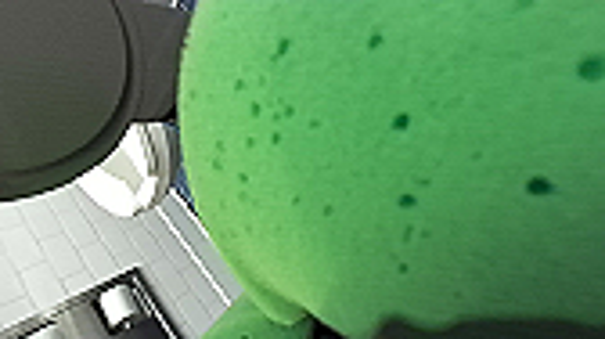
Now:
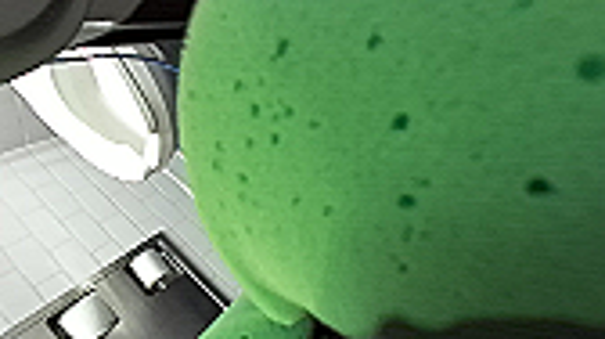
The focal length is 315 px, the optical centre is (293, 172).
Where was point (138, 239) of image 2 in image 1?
[113, 272]
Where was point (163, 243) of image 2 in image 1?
[138, 280]
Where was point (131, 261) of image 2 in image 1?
[100, 295]
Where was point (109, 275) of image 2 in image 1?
[74, 308]
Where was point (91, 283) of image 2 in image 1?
[53, 313]
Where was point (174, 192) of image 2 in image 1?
[159, 229]
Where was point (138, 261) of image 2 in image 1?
[107, 297]
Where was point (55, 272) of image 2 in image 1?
[18, 296]
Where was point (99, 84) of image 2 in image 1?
hidden
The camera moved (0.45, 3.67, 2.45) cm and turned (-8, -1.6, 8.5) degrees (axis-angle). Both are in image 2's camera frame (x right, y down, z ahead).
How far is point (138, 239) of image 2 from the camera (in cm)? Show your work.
Same point in image 1: (113, 272)
Lens distortion: small
Without the rotation = (113, 272) rotated by (8, 1.6, -8.5) degrees = (144, 248)
Disparity in y = 248 − 239 = 9 px, too small to triangulate
Estimated depth ≈ 106.6 cm
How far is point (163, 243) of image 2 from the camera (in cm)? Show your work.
Same point in image 1: (138, 280)
Lens distortion: small
Without the rotation = (138, 280) rotated by (8, 1.6, -8.5) degrees = (168, 252)
Disparity in y = 252 − 243 = 9 px, too small to triangulate
Estimated depth ≈ 107.7 cm
